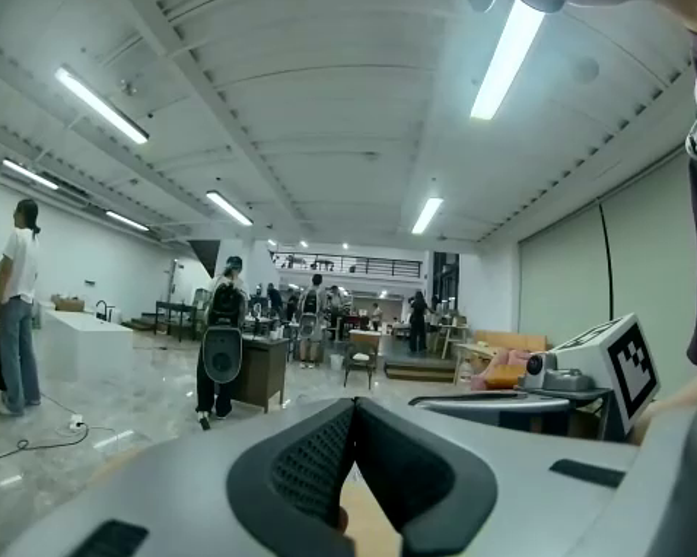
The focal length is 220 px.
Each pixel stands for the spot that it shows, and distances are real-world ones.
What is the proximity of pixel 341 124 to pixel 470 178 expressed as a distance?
6.274ft

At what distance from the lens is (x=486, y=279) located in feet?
14.527

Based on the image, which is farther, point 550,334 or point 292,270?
point 292,270

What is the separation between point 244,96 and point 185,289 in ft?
16.385

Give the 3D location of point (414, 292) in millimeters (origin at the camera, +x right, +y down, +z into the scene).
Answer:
(1529, 313, 4945)

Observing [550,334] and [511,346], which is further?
[511,346]

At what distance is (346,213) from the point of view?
4255 mm

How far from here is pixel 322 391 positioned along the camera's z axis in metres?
2.915

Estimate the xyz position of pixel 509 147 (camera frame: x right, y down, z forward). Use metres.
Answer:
(1.874, -1.559, 2.047)

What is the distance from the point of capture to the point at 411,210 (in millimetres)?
3855

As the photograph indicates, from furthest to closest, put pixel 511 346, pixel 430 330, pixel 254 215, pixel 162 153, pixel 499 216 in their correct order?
1. pixel 430 330
2. pixel 254 215
3. pixel 499 216
4. pixel 511 346
5. pixel 162 153

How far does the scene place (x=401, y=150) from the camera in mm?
2457

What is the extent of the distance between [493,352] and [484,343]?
1.257 meters

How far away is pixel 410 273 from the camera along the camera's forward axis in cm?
491.3

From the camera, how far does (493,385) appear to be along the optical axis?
182.3 cm

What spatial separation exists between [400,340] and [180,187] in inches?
219.31

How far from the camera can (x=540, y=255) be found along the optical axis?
3035 mm

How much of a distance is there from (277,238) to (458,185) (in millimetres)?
3703

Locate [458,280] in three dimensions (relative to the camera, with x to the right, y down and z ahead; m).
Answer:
(2.686, 0.036, 5.048)

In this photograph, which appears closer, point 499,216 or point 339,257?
point 499,216

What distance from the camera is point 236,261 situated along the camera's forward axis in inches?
85.08

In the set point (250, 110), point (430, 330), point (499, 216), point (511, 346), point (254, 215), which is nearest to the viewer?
point (250, 110)

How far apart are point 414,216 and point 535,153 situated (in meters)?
2.279
